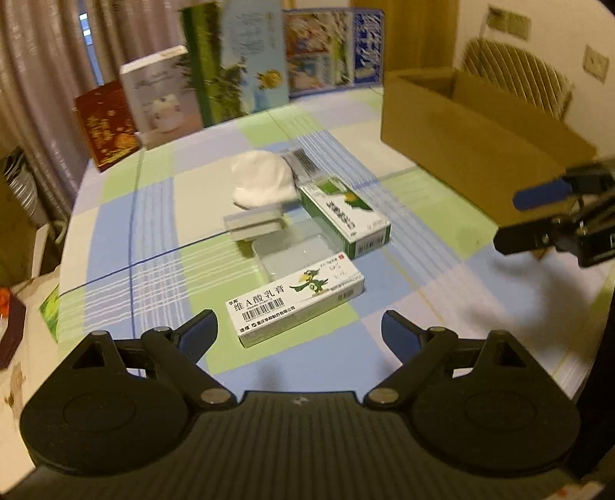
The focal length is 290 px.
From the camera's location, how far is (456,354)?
0.080m

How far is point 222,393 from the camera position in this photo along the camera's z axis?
6.1 centimetres

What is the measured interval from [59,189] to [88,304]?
1380 millimetres

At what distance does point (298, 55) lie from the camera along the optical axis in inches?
21.92

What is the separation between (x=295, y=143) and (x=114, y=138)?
0.368 metres

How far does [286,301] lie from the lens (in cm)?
24.8

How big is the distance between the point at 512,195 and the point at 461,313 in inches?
6.69

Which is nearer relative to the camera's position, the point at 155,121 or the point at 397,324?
the point at 397,324

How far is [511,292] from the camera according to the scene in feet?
0.845

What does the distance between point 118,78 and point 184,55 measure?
5.33 inches

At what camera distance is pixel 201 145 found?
501 millimetres

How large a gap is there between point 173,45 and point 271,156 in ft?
3.902

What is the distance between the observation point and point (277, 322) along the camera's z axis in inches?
9.42

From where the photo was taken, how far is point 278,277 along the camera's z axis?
0.979 feet

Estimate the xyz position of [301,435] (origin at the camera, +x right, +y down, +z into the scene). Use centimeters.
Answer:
(0.0, 3.8, 4.8)

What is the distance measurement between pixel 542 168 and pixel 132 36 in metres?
1.516

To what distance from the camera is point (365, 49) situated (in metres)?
0.589

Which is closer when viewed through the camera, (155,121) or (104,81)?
(155,121)

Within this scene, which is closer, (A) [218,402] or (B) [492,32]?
(A) [218,402]

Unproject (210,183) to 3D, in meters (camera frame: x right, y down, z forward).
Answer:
(-0.137, -0.092, 0.418)

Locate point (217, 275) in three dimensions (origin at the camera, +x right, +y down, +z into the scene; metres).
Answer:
(-0.091, 0.035, 0.305)

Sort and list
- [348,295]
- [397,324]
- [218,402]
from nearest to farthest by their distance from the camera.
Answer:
[218,402], [397,324], [348,295]

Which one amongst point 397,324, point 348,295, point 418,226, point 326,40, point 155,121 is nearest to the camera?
point 397,324
